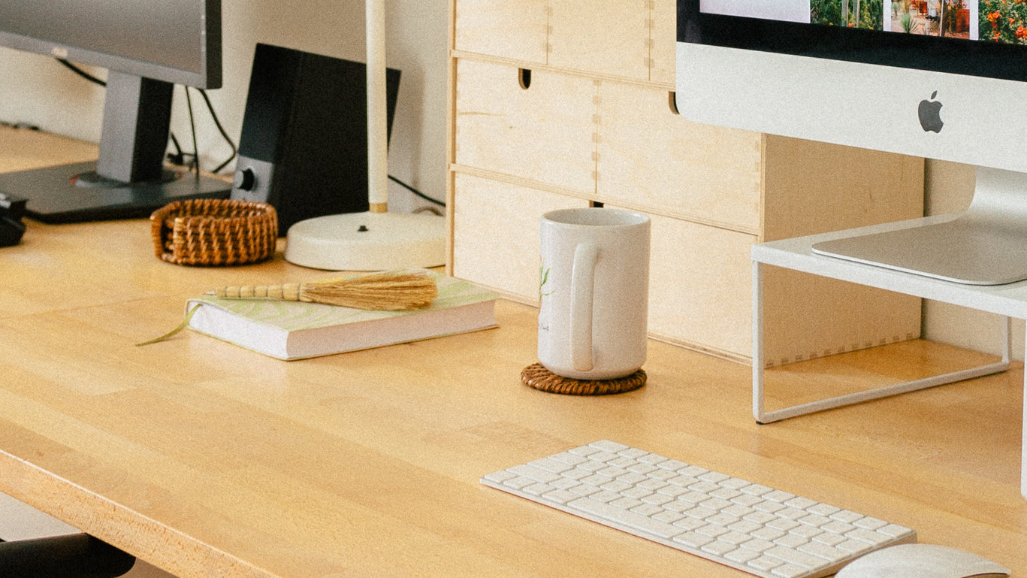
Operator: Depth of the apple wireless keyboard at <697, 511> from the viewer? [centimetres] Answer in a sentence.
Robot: The estimated depth of the apple wireless keyboard at <697, 511> from the camera is 178 centimetres.
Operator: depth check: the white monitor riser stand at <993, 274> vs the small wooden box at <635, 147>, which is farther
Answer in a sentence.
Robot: Between the white monitor riser stand at <993, 274> and the small wooden box at <635, 147>, the one lying at greater depth is the small wooden box.
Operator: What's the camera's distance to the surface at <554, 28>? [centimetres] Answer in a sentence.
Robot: The surface at <554, 28> has a depth from the camera of 228 centimetres.
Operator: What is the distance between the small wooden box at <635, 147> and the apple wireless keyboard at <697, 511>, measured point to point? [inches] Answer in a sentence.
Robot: Between the small wooden box at <635, 147> and the apple wireless keyboard at <697, 511>, the distance is 18 inches.
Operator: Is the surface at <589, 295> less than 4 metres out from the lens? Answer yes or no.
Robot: yes
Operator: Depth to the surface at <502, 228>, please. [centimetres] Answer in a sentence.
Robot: The distance between the lens and the surface at <502, 228> is 231 centimetres.
